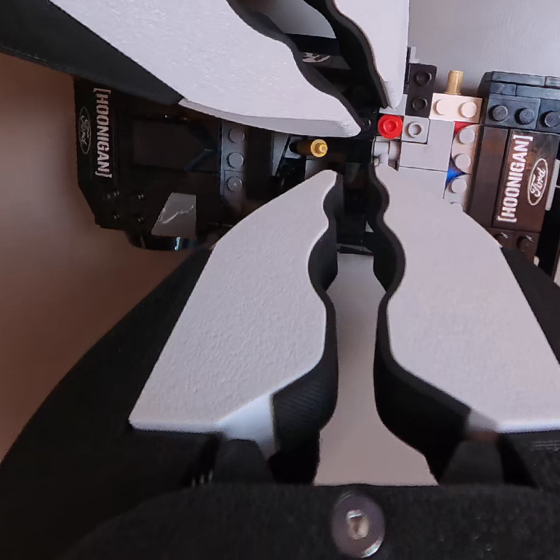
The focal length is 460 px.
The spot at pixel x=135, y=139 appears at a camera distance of 6.0 inches.
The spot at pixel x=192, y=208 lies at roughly 6.2 inches from the camera.
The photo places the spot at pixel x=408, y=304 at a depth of 3.2 inches.
